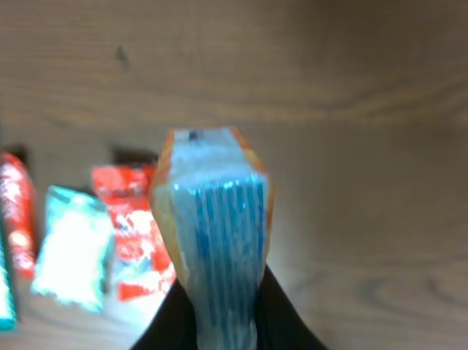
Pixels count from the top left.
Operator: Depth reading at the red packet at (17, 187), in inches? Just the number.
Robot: 14.6
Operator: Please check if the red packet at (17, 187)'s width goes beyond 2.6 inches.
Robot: No
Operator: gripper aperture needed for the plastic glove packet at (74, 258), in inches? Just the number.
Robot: 2.8
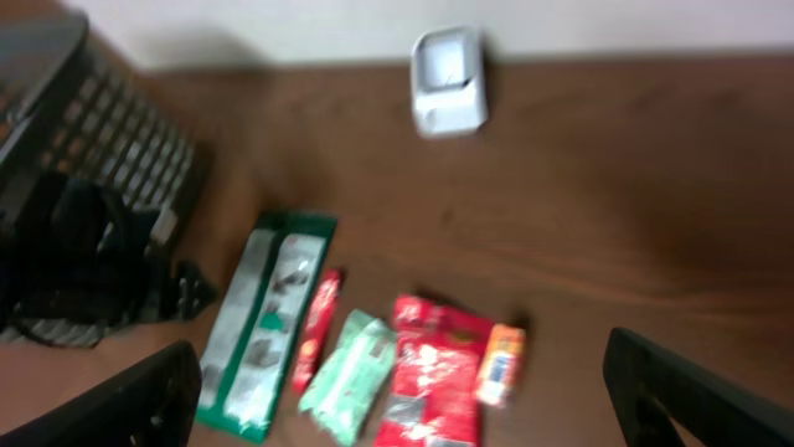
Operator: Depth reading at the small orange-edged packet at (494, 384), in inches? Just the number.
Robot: 14.9
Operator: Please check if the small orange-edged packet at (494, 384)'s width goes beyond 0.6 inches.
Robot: Yes
